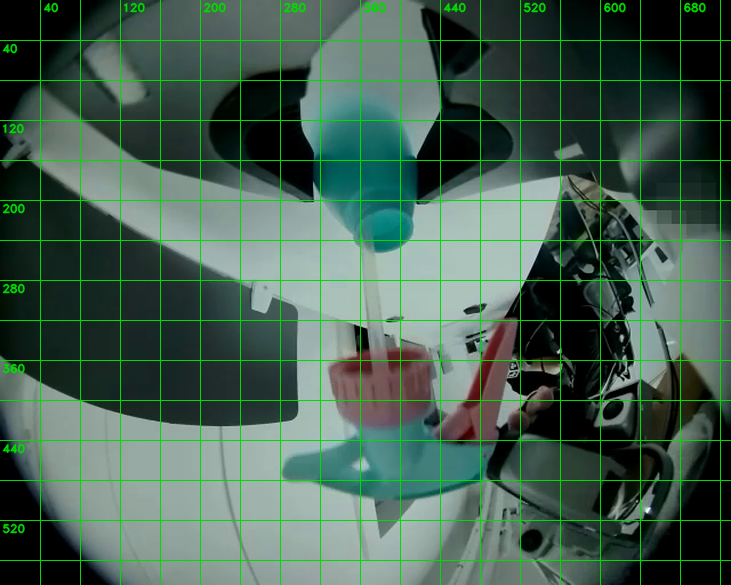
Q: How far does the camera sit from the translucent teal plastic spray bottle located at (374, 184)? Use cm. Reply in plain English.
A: The translucent teal plastic spray bottle located at (374, 184) is at a depth of 7.1 cm.
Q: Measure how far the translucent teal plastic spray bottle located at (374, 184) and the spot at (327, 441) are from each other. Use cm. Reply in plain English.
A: The Euclidean distance from the translucent teal plastic spray bottle located at (374, 184) to the spot at (327, 441) measures 74.8 cm.
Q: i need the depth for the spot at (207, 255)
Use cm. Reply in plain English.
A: The spot at (207, 255) sits 22.2 cm from the camera.
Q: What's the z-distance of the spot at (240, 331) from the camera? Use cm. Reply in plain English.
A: The spot at (240, 331) appears at a camera distance of 24.7 cm.
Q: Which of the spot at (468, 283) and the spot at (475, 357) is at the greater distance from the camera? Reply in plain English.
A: Of the spot at (468, 283) and the spot at (475, 357), the one with the larger depth is the spot at (475, 357).
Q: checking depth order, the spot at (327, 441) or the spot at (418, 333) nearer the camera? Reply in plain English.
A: The spot at (327, 441) and the spot at (418, 333) differ in depth, and the closer of them is the spot at (327, 441).
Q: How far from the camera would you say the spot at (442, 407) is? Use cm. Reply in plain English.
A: From the viewpoint of this photo, the spot at (442, 407) is 214.0 cm away.
